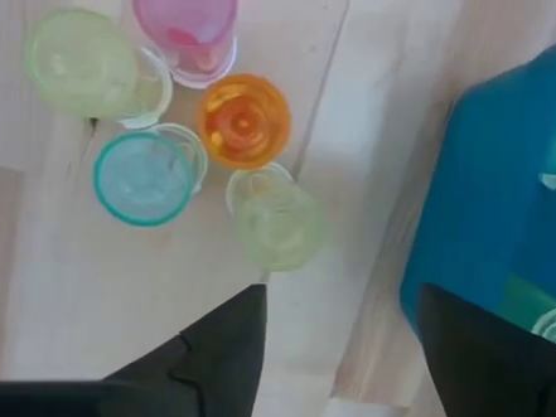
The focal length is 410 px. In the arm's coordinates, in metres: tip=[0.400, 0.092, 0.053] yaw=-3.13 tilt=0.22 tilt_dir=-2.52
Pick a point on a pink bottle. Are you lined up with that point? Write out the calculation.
Pink bottle: pixel (185, 25)
Going straight down, the gripper lands at: (303, 239)
Error right in the picture ≈ -0.036 m
Error up in the picture ≈ 0.065 m
Picture right, in the arm's axes = (cos(yaw), sin(yaw)) = (cos(-3.13), sin(-3.13)) = (-1.000, -0.012)
Picture up, in the arm's axes = (-sin(yaw), cos(yaw)) = (0.012, -1.000)
Move = error right · picture right + error up · picture up = -0.036 · (-1.000, -0.012) + 0.065 · (0.012, -1.000) = (0.037, -0.065) m
New position = tip + move = (0.400, 0.092) + (0.037, -0.065) = (0.437, 0.027) m
Length of the move = √(0.037² + (-0.065)²) = 0.075 m
Lined up (within 0.02 m)? 0.075 ≥ 0.02, so no
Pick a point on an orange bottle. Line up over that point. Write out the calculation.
Orange bottle: pixel (245, 115)
Going straight down, the gripper lands at: (303, 239)
Error right in the picture ≈ -0.024 m
Error up in the picture ≈ 0.046 m
Picture right, in the arm's axes = (cos(yaw), sin(yaw)) = (cos(-3.13), sin(-3.13)) = (-1.000, -0.012)
Picture up, in the arm's axes = (-sin(yaw), cos(yaw)) = (0.012, -1.000)
Move = error right · picture right + error up · picture up = -0.024 · (-1.000, -0.012) + 0.046 · (0.012, -1.000) = (0.025, -0.046) m
New position = tip + move = (0.400, 0.092) + (0.025, -0.046) = (0.425, 0.046) m
Length of the move = √(0.025² + (-0.046)²) = 0.052 m
Lined up already (within 0.02 m)? 0.052 ≥ 0.02, so no
